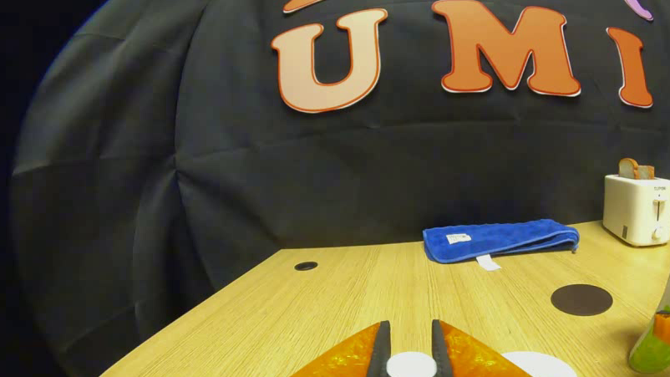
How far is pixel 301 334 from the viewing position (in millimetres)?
311

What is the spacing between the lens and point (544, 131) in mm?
473

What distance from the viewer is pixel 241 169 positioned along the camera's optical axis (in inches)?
27.45

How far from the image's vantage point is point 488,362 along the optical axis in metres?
0.074

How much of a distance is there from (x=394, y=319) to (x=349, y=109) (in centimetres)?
52.4

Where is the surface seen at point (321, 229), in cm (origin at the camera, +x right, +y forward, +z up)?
(-3.9, 70.9, -12.2)

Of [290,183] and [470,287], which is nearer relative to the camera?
[470,287]

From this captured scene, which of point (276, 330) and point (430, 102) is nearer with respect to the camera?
point (276, 330)

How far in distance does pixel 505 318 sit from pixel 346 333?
0.212m

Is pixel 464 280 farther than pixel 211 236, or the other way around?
pixel 211 236

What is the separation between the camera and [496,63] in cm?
48.6

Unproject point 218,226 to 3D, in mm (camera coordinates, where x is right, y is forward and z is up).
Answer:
(-346, 725, -112)

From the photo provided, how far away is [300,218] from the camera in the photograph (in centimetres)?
71.1

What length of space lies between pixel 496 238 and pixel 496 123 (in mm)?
308

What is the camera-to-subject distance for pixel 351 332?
304 millimetres

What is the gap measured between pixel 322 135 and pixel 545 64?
1.953ft

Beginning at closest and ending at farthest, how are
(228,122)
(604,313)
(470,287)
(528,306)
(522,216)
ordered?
1. (604,313)
2. (528,306)
3. (470,287)
4. (522,216)
5. (228,122)

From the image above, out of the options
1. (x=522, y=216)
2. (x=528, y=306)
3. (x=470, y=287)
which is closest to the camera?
(x=528, y=306)

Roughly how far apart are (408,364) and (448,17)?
0.740m

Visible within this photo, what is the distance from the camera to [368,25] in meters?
0.566

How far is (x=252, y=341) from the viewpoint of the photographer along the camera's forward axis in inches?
11.66

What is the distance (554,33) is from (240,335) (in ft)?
3.178

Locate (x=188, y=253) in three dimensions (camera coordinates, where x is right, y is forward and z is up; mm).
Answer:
(-451, 692, -197)
